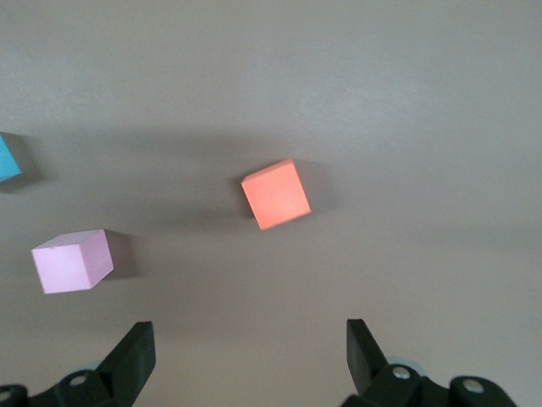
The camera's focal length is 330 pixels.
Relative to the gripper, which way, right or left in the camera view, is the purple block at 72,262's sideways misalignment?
left
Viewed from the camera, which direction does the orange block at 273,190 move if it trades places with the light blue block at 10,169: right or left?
left
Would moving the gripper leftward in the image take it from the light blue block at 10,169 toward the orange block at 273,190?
no
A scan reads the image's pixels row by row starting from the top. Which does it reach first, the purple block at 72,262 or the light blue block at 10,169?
the light blue block
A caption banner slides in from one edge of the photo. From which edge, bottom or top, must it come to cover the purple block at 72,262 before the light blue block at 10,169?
bottom
